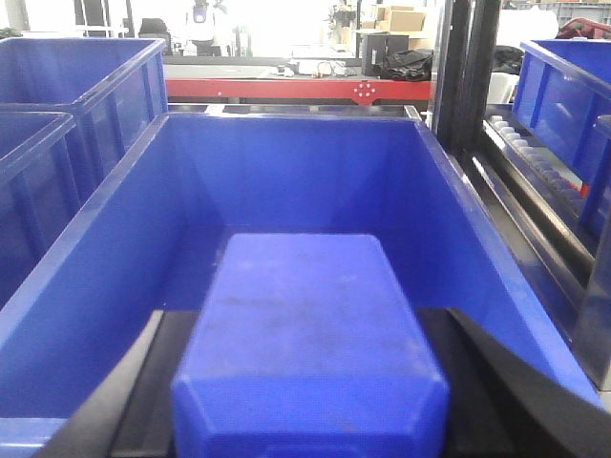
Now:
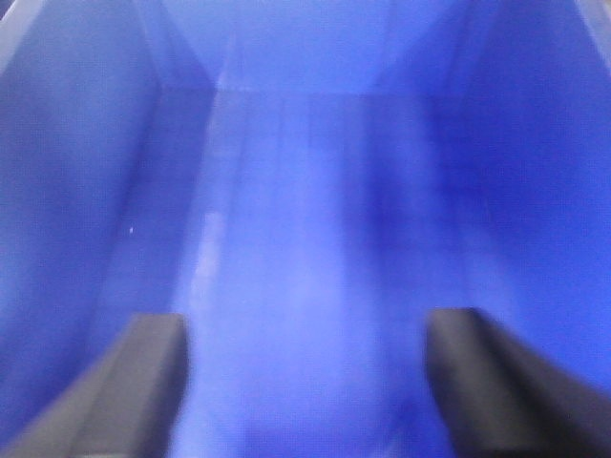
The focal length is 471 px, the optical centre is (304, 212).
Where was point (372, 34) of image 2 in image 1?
[329, 184]
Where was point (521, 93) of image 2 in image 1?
[420, 207]
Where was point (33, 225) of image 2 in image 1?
[117, 275]
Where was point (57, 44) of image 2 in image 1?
[140, 180]
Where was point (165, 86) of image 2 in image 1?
[190, 223]
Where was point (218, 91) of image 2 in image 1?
[226, 226]
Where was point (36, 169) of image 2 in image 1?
[123, 243]
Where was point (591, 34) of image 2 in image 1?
[440, 164]
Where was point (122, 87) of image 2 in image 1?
[166, 215]
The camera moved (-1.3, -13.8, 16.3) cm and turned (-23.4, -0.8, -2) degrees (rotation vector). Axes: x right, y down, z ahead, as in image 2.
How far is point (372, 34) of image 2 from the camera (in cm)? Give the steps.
In image 1: (329, 184)
Lens distortion: small
Corrected for the turn = (329, 184) rotated by (23.4, 0.8, 2) degrees = (344, -25)
Shift in y = -25 - 34 = -59 px
Pixels from centre = -25 - 212 = -237 px
Depth = (focal length * move down - pixels from centre * move ahead) / shift = (471 * (-13.8) - (-237) * 16.3) / (-59) = (-6499.8 - (-3863.1)) / (-59) = -2636.7 / (-59) = 44.7 cm
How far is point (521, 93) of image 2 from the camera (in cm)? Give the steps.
In image 1: (420, 207)
Lens distortion: small
Corrected for the turn = (420, 207) rotated by (23.4, 0.8, 2) degrees = (442, 7)
Shift in y = 7 - 93 = -86 px
Pixels from centre = 7 - 212 = -205 px
Depth = (focal length * move down - pixels from centre * move ahead) / shift = (471 * (-13.8) - (-205) * 16.3) / (-86) = (-6499.8 - (-3341.5)) / (-86) = -3158.3 / (-86) = 36.7 cm
